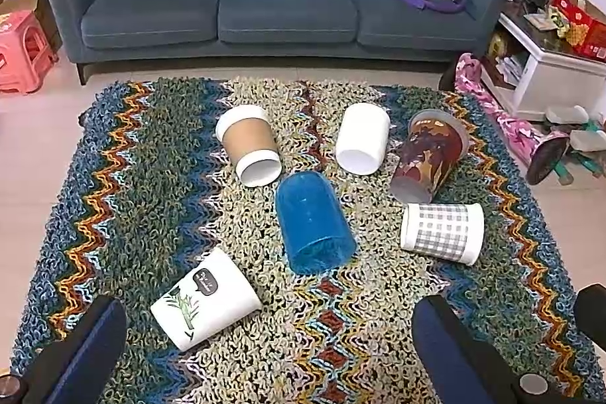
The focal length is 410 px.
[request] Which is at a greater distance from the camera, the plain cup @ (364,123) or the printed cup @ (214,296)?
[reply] the plain cup
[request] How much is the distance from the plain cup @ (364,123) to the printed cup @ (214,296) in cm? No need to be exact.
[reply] 30 centimetres
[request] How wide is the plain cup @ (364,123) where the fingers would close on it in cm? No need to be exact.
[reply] 6 centimetres
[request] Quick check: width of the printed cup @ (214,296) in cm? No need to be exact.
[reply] 6 centimetres
